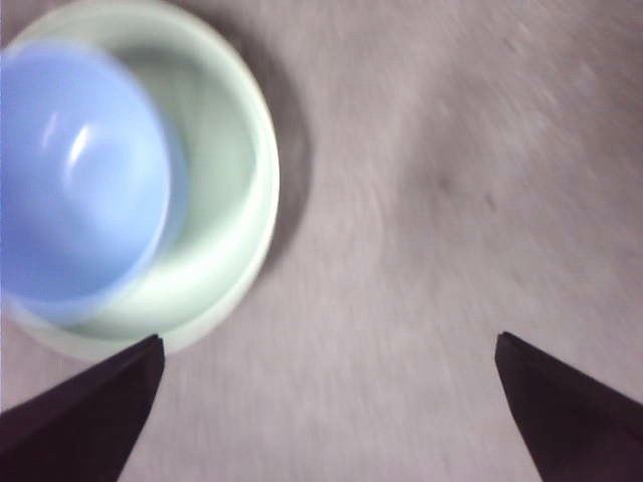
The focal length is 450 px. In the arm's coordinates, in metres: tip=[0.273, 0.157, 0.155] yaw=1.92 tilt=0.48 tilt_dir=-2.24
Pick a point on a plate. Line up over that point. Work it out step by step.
Plate: pixel (225, 200)
Going straight down, the gripper lands at: (391, 301)
Offset right in the image ≈ -0.094 m
Offset up in the image ≈ 0.055 m
Image right, in the arm's axes = (cos(yaw), sin(yaw)) = (cos(1.92), sin(1.92)) = (-0.342, 0.940)
Image up, in the arm's axes = (-sin(yaw), cos(yaw)) = (-0.940, -0.342)
Move = offset right × image right + offset up × image up = -0.094 × (-0.342, 0.940) + 0.055 × (-0.940, -0.342) = (-0.020, -0.107) m
New position = tip + move = (0.273, 0.157) + (-0.020, -0.107) = (0.253, 0.050) m
Length of the move = √((-0.020)² + (-0.107)²) = 0.109 m
Lined up before moving (within 0.02 m)? 0.109 ≥ 0.02, so no
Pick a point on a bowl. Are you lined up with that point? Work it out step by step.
Bowl: pixel (75, 171)
Going straight down, the gripper lands at: (391, 301)
Offset right in the image ≈ -0.185 m
Offset up in the image ≈ 0.073 m
Image right, in the arm's axes = (cos(yaw), sin(yaw)) = (cos(1.92), sin(1.92)) = (-0.342, 0.940)
Image up, in the arm's axes = (-sin(yaw), cos(yaw)) = (-0.940, -0.342)
Move = offset right × image right + offset up × image up = -0.185 × (-0.342, 0.940) + 0.073 × (-0.940, -0.342) = (-0.005, -0.199) m
New position = tip + move = (0.273, 0.157) + (-0.005, -0.199) = (0.268, -0.042) m
Length of the move = √((-0.005)² + (-0.199)²) = 0.199 m
Lined up (within 0.02 m)? 0.199 ≥ 0.02, so no
